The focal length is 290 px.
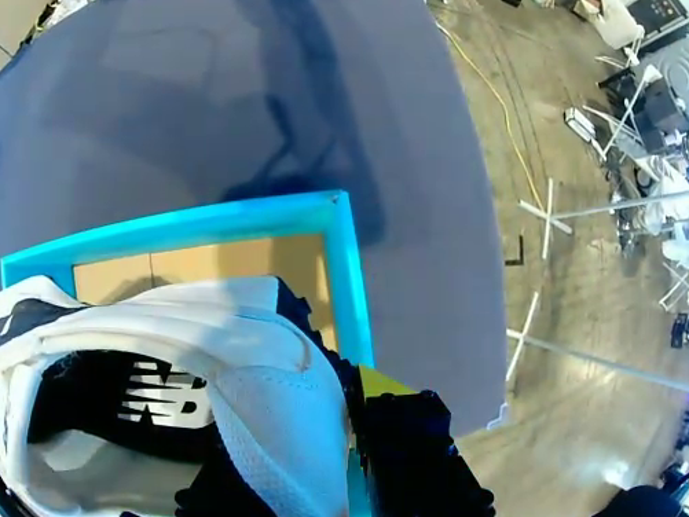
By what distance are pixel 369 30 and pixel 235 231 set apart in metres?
0.369

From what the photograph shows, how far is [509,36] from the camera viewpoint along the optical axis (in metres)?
1.324

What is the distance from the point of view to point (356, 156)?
33.8cm

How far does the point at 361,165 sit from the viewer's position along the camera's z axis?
33.9 centimetres

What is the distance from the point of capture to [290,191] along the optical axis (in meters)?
0.325

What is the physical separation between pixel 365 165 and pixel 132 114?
0.340 metres

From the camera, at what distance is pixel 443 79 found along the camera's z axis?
362mm

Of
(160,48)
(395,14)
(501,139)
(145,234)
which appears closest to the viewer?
(145,234)

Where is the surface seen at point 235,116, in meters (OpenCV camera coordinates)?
(-0.136, -0.179, 0.317)

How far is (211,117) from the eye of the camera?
0.312 meters

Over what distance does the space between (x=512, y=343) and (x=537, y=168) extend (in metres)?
0.937

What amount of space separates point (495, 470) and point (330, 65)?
204.1cm

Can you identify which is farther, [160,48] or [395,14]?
[395,14]

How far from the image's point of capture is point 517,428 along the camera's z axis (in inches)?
49.57

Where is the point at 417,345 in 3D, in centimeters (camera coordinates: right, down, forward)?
(9.1, 10.9, 34.4)

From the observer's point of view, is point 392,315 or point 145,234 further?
point 392,315

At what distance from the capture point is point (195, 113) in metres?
0.308

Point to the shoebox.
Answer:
(244, 223)
